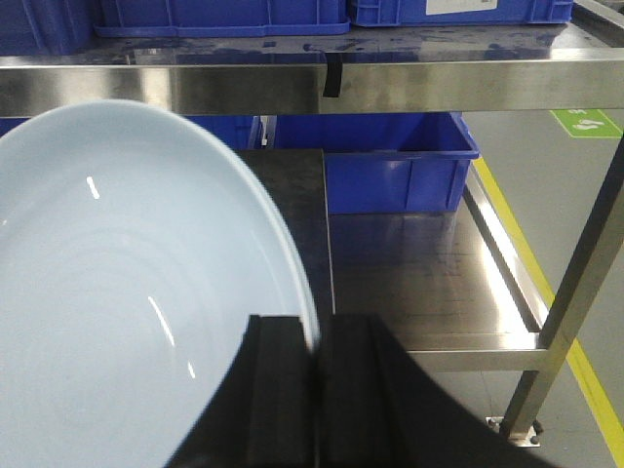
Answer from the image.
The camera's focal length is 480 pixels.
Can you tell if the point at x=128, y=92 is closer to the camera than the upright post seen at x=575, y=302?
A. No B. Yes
B. Yes

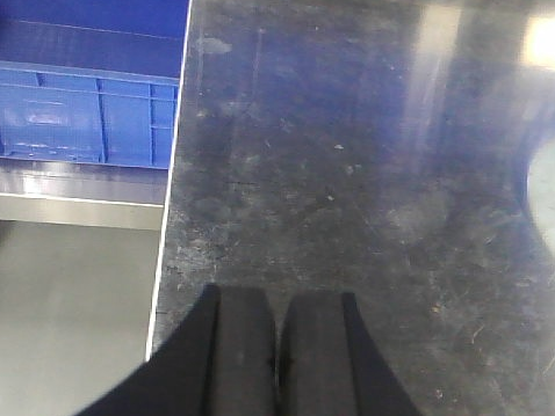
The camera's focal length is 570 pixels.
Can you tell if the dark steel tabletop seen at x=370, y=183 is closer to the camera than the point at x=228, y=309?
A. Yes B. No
B. No

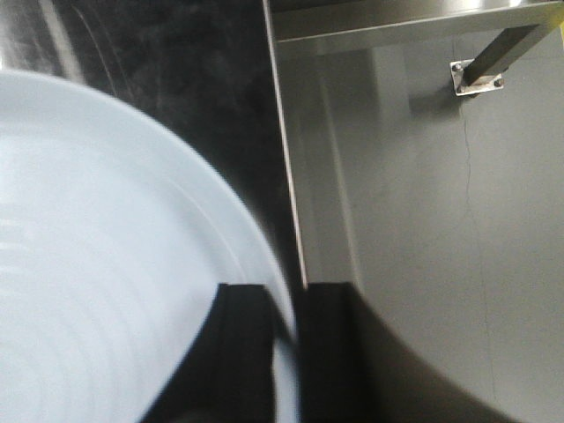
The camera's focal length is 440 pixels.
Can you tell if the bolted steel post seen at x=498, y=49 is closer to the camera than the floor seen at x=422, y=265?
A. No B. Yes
B. Yes

